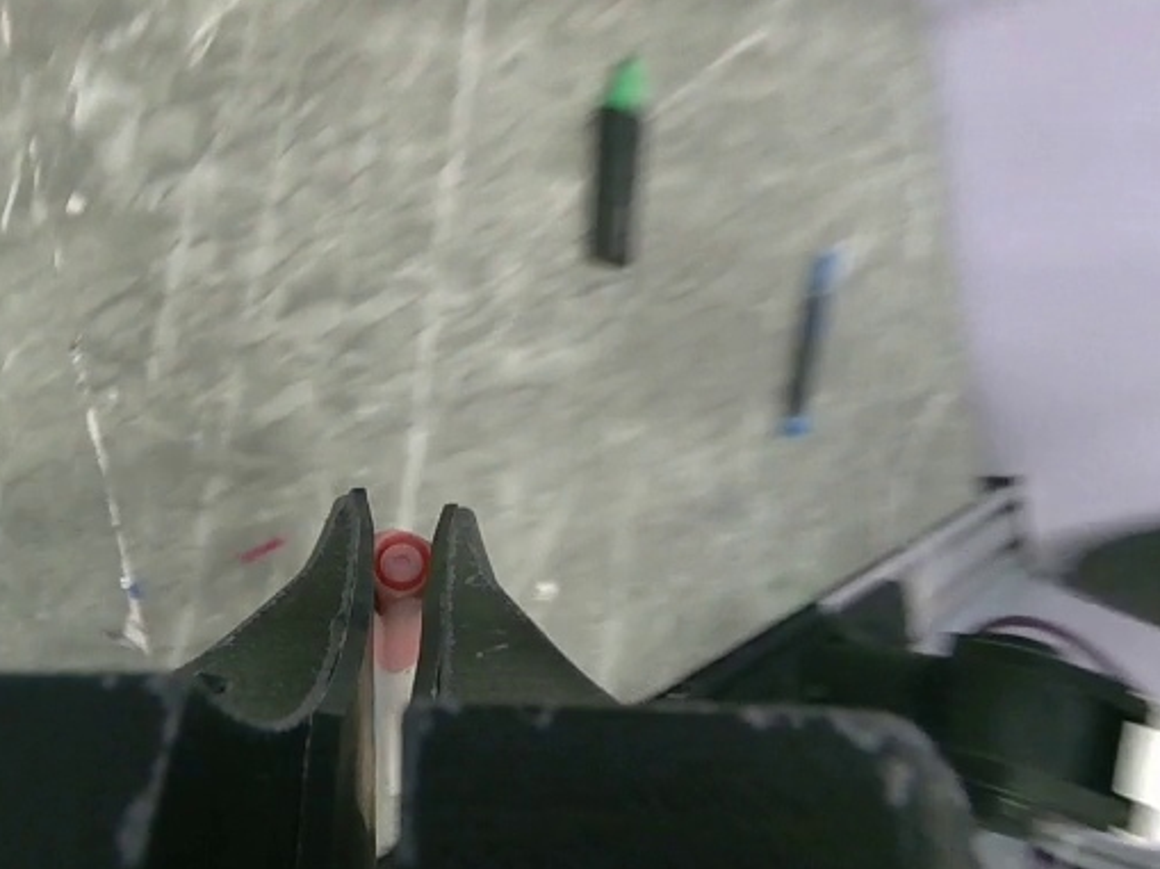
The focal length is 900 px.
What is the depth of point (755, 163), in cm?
49.5
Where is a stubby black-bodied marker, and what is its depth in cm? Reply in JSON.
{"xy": [623, 110], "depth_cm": 41.1}
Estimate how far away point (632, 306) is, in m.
0.43
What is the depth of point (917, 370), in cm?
59.9
